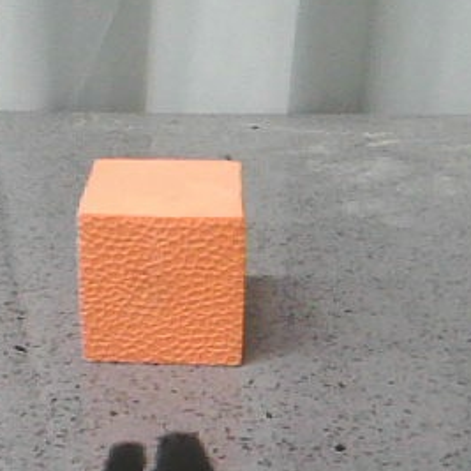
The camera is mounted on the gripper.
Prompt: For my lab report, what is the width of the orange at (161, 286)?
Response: 5.9cm

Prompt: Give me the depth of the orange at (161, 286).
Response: 30.7cm

